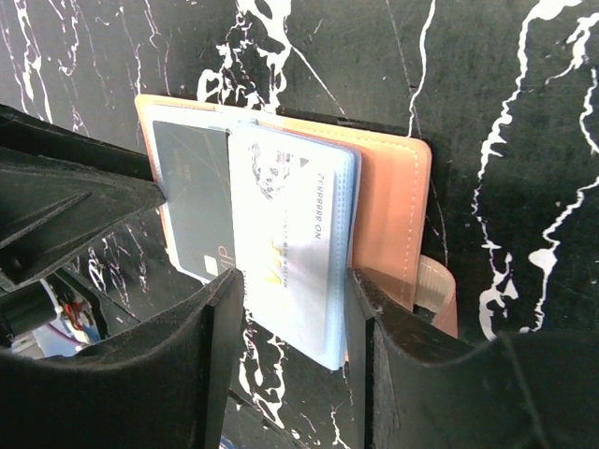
> For this image, determine the depth of point (121, 263). Give it in cm. No need to be exact.
33
> please estimate depth for the pale card at (294, 235)
Give it in cm. No need to be exact.
16
> How far do you reckon the pale card at (294, 235) is from the bench at (522, 140)? Give it in cm. No need to be exact.
9
